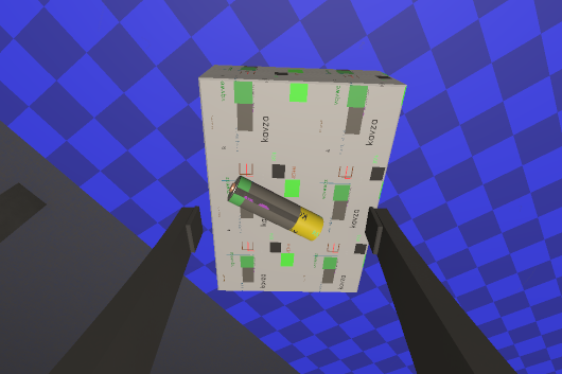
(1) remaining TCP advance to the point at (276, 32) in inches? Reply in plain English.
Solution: 1.6 inches along the approach axis.
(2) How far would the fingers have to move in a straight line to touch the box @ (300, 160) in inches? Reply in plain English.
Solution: I estimate 1.4 inches.
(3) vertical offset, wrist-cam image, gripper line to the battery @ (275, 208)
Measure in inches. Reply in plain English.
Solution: It's 0.6 inches up.
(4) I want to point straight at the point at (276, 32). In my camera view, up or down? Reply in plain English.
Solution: Up, in the camera frame.
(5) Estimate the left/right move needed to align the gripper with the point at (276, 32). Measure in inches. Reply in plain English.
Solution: Close to 0.2 inches to the left.
